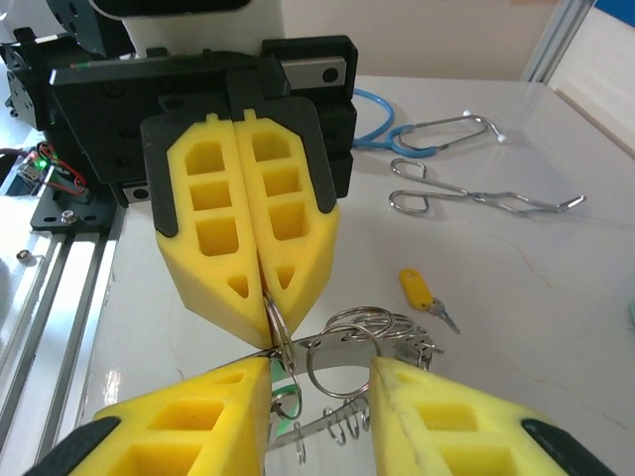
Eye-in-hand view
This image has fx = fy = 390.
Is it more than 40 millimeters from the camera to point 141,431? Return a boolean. True
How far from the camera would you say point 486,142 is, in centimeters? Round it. 57
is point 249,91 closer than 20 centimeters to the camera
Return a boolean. True
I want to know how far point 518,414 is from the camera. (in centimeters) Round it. 6
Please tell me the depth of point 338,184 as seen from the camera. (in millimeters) 177
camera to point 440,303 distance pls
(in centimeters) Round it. 35
